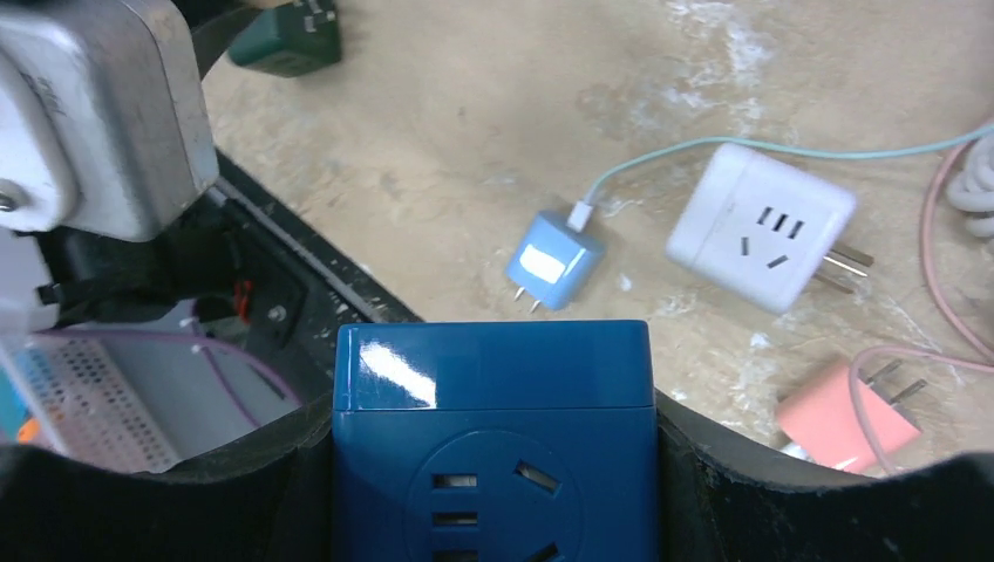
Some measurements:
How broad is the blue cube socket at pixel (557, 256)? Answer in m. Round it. roughly 0.04 meters
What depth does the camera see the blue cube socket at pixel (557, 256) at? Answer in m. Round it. roughly 0.28 meters
